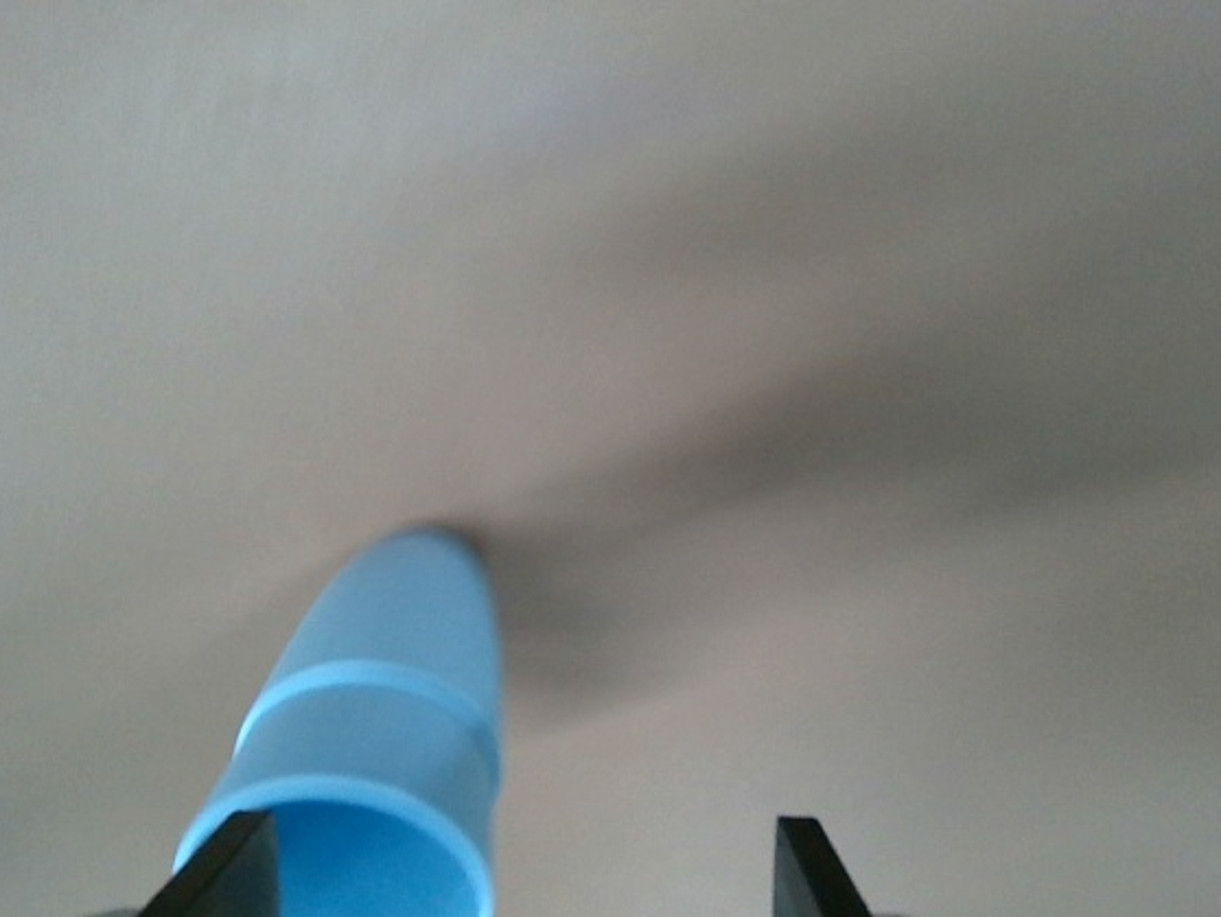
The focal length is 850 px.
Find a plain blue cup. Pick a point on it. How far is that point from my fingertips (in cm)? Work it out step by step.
Where the fingertips would meet: pixel (534, 837), depth ≈ 16.4 cm
Plain blue cup: pixel (368, 745), depth ≈ 19.7 cm
Ahead = object depth − fingertip depth = 19.7 − 16.4 = 3.3 cm
Right of the fingertips ≈ -4.1 cm
Down from the fingertips ≈ -0.9 cm
Straight-line distance = √(ahead² + right² + down²) = √(3.3² + (-4.1)² + (-0.9)²) = 5.3 cm
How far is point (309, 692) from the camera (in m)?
0.220
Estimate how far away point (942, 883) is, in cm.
42.1
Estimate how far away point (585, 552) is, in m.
0.341
